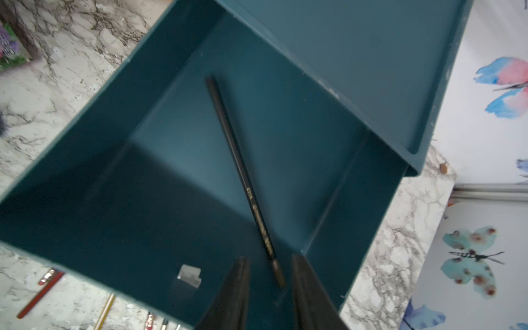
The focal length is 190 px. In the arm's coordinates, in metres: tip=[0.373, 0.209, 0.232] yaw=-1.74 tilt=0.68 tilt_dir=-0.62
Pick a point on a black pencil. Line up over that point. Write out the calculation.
Black pencil: at (209, 80)
Going straight down, the gripper lands at: (239, 237)
Error right in the picture ≈ -0.032 m
Error up in the picture ≈ 0.121 m
Picture right, in the arm's axes = (cos(yaw), sin(yaw)) = (cos(-1.74), sin(-1.74)) = (-0.168, -0.986)
Picture up, in the arm's axes = (-sin(yaw), cos(yaw)) = (0.986, -0.168)
Move = error right · picture right + error up · picture up = -0.032 · (-0.168, -0.986) + 0.121 · (0.986, -0.168) = (0.125, 0.011) m
Target = tip + move = (0.373, 0.209) + (0.125, 0.011) = (0.498, 0.220) m
Distance to move = √(0.125² + 0.011²) = 0.125 m
Lined up to begin with (within 0.02 m)? 0.125 ≥ 0.02, so no
